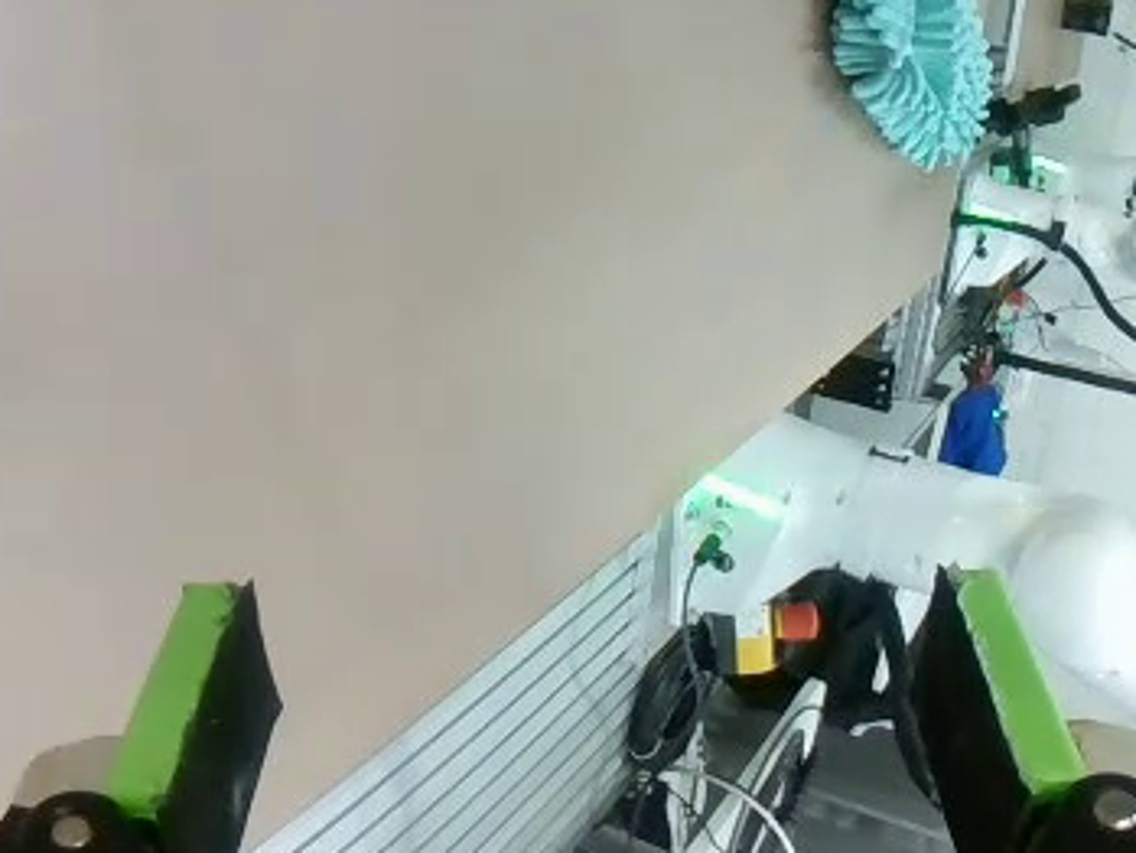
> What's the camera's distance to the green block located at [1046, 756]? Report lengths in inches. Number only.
4.0
